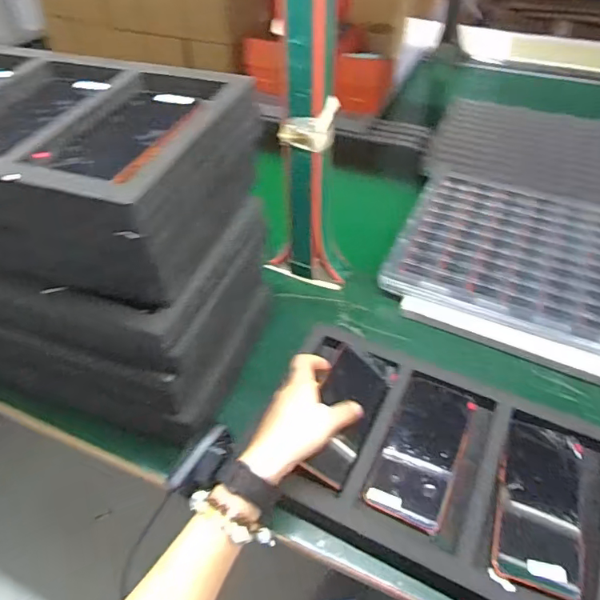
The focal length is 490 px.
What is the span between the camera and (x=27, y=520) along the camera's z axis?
4.197 ft

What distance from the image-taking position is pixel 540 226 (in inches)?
30.25

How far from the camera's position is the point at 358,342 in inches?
26.05

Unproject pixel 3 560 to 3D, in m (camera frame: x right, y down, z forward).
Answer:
(-0.745, 0.654, 1.238)

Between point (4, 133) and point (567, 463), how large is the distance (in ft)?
2.087

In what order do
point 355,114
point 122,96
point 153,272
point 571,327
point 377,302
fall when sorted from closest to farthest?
point 153,272
point 122,96
point 571,327
point 377,302
point 355,114

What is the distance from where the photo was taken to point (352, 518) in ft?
1.593

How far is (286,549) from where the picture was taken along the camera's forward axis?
0.493 metres

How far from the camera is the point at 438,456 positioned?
0.523m

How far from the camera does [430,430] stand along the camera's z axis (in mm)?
547

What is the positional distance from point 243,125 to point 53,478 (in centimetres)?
121.4

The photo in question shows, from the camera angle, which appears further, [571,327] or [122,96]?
[571,327]

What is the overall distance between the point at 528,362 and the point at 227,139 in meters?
0.454

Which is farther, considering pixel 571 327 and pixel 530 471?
pixel 571 327

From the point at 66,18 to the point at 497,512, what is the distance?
4.454 ft

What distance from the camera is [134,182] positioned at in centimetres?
36.3

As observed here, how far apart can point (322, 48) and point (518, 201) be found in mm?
469

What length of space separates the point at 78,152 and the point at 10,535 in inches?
49.28

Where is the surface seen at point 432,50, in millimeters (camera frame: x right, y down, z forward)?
(376, -708, 1400)

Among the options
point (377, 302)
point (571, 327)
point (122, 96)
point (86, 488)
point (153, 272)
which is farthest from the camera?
point (86, 488)

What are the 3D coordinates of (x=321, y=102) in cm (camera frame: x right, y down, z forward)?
(2.4, -22.1, 55.3)

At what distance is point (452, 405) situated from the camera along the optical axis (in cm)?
56.7

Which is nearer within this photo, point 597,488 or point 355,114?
point 597,488
